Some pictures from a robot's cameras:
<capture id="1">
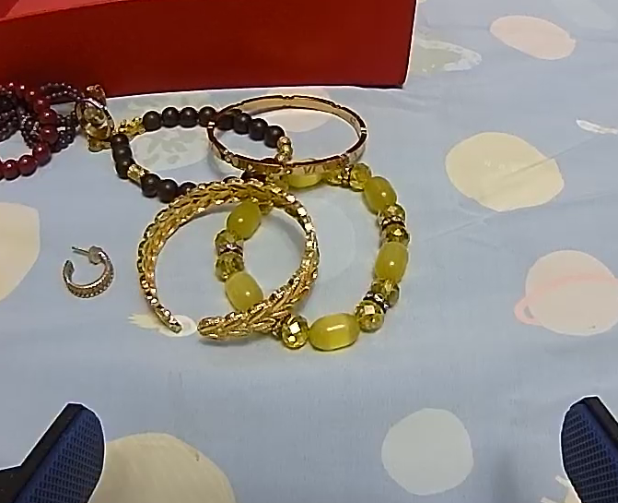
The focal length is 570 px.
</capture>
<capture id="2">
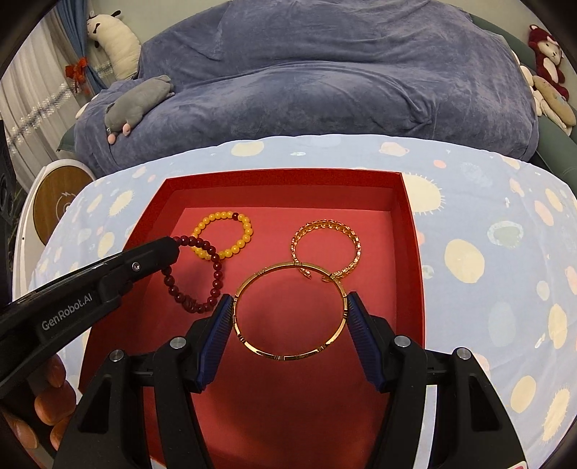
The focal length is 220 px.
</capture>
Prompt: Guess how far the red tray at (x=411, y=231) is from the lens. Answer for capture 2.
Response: ~5.2 in

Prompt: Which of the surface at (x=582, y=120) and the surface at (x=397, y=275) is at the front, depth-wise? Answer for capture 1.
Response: the surface at (x=397, y=275)

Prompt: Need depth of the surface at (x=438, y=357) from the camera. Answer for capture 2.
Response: ~2.5 in

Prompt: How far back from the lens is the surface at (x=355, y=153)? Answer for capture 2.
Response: ~10.5 in

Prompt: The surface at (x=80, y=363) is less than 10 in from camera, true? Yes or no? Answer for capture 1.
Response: yes

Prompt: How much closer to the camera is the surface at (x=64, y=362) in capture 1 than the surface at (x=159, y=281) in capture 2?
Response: 1.5 in

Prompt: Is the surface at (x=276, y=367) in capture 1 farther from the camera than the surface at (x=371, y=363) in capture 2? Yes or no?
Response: yes

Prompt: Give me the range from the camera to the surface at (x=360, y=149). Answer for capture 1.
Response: ~8.3 in

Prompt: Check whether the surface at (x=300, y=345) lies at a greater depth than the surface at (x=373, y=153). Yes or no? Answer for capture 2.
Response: no

